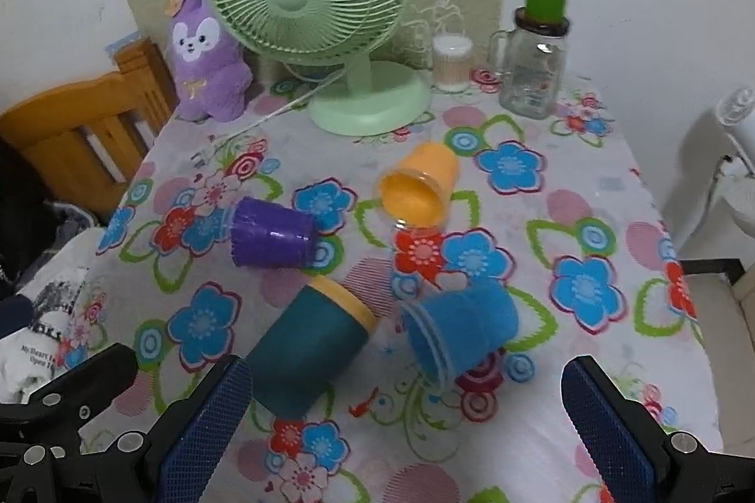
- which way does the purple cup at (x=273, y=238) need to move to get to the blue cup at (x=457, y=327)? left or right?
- Right.
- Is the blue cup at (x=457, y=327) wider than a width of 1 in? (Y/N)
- Y.
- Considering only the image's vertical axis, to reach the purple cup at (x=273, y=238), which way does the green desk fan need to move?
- Down.
